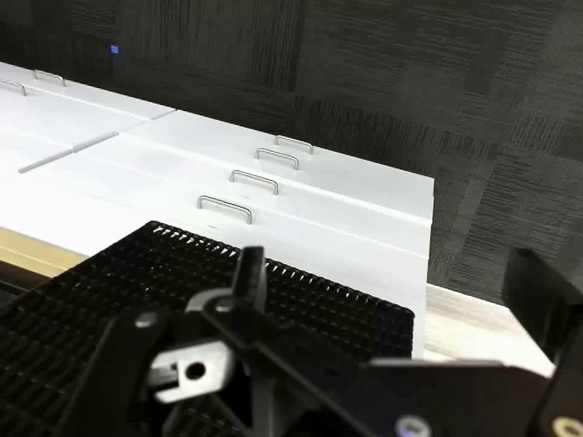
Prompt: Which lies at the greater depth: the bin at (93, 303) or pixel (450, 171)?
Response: Pixel (450, 171) is farther.

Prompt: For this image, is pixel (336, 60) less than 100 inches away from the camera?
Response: Yes

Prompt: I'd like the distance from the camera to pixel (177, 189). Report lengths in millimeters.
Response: Its depth is about 896 millimeters.

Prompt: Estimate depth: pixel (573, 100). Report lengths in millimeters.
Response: It's roughly 1104 millimeters from the lens.

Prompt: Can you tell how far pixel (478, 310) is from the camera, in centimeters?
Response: Approximately 144.2 centimeters.

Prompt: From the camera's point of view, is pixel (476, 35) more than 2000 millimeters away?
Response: No

